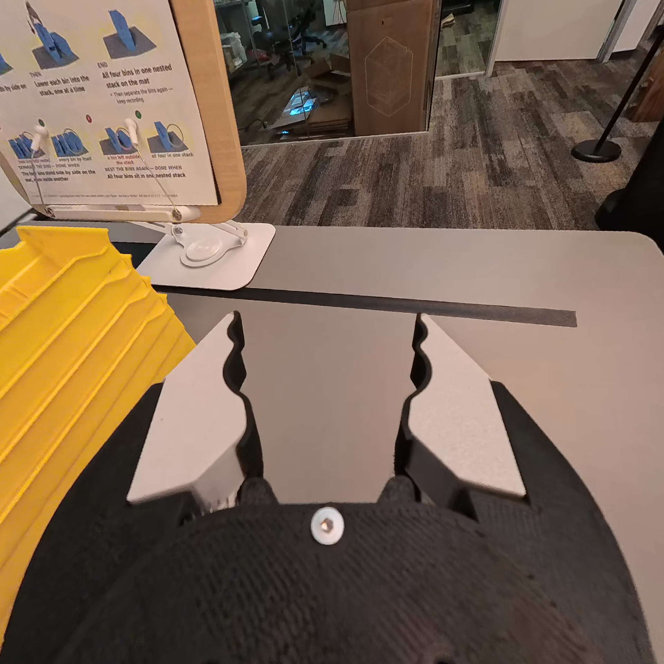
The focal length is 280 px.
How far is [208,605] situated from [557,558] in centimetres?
5.9

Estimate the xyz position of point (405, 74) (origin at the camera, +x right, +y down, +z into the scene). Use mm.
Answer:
(520, -1818, 1970)

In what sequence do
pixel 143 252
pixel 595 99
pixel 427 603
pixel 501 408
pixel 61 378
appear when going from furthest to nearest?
pixel 595 99 → pixel 143 252 → pixel 61 378 → pixel 501 408 → pixel 427 603

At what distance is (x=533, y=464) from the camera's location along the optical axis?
0.06m

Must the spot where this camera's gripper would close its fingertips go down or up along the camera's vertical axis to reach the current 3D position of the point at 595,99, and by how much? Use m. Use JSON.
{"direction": "up", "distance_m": 1.776}

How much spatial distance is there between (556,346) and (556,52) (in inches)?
159.65

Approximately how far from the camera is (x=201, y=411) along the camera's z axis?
78mm

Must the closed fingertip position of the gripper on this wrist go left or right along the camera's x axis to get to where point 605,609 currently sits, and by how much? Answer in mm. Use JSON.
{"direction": "right", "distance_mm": 45}

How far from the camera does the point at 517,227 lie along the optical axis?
1.45 m

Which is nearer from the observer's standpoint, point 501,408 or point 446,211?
point 501,408

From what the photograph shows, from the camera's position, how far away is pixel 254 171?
2286 millimetres

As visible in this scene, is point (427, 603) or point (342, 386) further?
point (342, 386)

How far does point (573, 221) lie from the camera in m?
1.42

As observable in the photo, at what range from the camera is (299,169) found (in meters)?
2.18

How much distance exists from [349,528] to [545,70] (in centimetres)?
410.4

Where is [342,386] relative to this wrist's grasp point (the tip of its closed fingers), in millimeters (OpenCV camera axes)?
(14, 75, 163)

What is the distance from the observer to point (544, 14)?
8.284 ft

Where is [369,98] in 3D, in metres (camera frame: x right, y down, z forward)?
(0.288, -1.777, 2.119)

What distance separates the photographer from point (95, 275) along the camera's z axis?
225mm

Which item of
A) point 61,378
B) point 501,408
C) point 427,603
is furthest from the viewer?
point 61,378

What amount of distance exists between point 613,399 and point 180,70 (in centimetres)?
50.4

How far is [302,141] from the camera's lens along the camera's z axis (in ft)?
8.15

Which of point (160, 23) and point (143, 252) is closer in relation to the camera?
point (160, 23)

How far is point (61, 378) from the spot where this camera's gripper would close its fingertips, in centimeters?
21.4

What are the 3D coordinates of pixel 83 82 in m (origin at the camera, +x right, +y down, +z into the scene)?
(-0.242, -0.243, 0.271)

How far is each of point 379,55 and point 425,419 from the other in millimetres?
2679

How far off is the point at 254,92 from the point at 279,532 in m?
4.85
